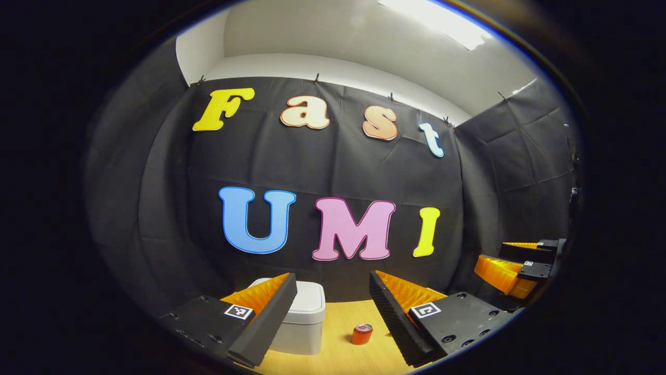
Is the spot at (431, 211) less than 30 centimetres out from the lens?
No.
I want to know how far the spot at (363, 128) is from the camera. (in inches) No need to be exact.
Approximately 30 inches.
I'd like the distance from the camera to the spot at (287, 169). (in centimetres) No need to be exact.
Approximately 68 centimetres.
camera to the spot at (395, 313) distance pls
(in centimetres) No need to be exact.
Approximately 7 centimetres.
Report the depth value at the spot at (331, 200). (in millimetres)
Approximately 691 millimetres.
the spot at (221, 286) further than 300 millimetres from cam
Yes.
